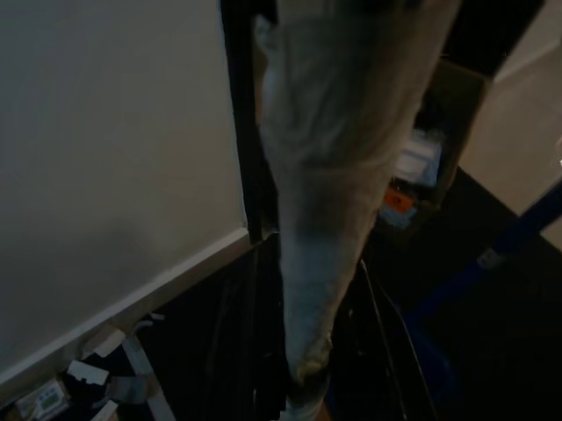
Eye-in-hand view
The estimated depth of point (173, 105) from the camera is 37.2 centimeters.
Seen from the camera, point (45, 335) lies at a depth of 53.4 centimeters.
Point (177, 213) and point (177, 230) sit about 4.3 centimeters from each other.
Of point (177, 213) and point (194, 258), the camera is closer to point (177, 213).
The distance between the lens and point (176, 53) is 32.9 centimeters.
